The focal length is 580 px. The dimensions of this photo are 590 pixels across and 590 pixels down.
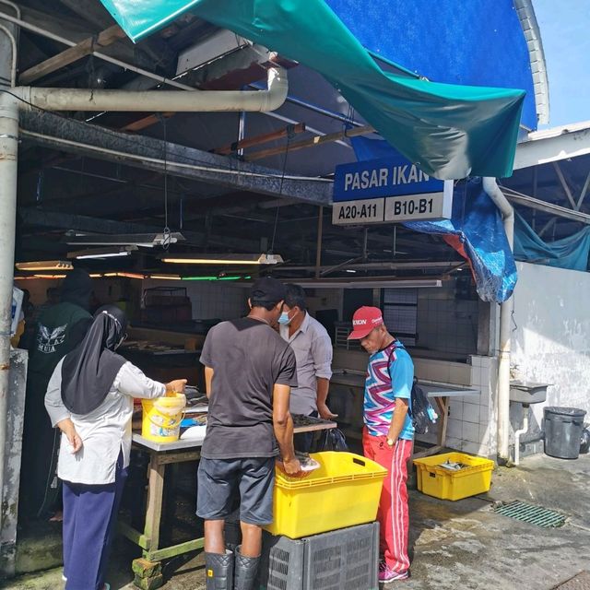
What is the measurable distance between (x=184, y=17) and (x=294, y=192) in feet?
9.03

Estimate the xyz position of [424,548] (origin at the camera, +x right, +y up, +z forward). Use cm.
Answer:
(116, -227, 520)

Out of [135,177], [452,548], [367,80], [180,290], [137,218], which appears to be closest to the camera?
[367,80]

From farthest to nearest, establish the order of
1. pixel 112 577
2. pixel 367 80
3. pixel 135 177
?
pixel 135 177, pixel 112 577, pixel 367 80

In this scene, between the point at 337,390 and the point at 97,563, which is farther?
the point at 337,390

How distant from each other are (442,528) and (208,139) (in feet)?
15.4

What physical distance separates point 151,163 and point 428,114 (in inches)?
90.7

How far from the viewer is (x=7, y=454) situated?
158 inches

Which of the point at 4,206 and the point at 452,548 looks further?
the point at 452,548

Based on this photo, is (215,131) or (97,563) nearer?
(97,563)

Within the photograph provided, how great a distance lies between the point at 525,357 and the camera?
344 inches

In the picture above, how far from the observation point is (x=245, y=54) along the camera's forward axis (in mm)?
3854

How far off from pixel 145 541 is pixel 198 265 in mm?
5121

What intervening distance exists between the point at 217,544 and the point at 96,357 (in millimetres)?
1413

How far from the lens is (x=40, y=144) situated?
423cm

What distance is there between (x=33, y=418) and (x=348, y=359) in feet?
19.2

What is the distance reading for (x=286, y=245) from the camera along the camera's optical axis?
11141mm

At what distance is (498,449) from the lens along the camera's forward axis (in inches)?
317

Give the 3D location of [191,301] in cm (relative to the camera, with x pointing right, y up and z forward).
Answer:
(-261, -17, 1460)

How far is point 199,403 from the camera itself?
5.34m

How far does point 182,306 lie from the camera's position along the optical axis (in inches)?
567

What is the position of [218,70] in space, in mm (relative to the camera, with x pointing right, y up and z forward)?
(-540, 1576, 4070)

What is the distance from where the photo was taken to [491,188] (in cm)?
739
